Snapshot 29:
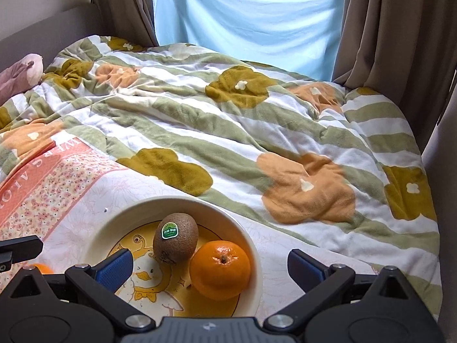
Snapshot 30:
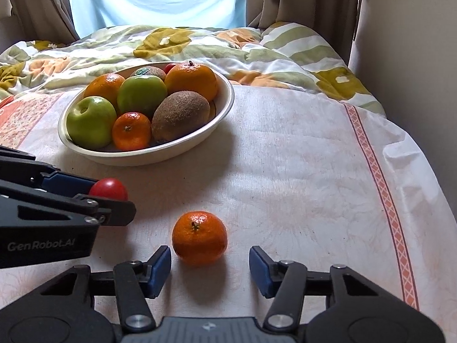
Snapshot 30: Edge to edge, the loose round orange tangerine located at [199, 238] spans four centimetres.
